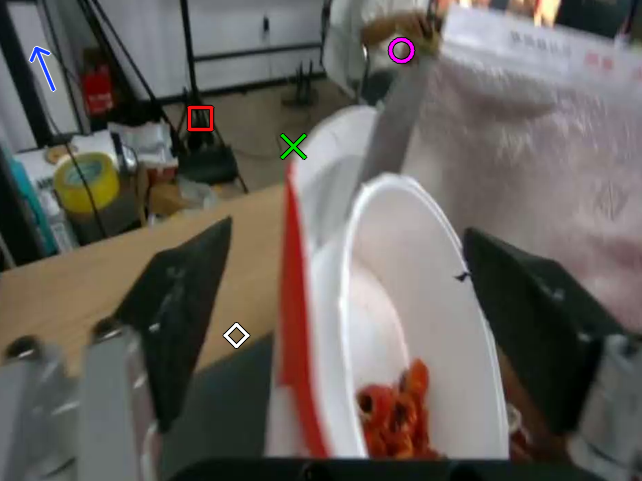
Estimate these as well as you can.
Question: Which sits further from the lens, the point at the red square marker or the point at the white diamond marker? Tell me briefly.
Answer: The point at the red square marker lies farther out.

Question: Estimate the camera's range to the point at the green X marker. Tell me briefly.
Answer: It's 8.1 ft away.

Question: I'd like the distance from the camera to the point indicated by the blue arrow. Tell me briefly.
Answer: Roughly 4.2 ft from the viewpoint.

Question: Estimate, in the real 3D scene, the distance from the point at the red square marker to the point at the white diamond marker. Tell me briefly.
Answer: I'd say 6.5 ft.

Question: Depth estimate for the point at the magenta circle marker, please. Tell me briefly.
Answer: It's 5.8 ft away.

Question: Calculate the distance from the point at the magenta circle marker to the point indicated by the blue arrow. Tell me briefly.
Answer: Somewhere around 5.3 ft.

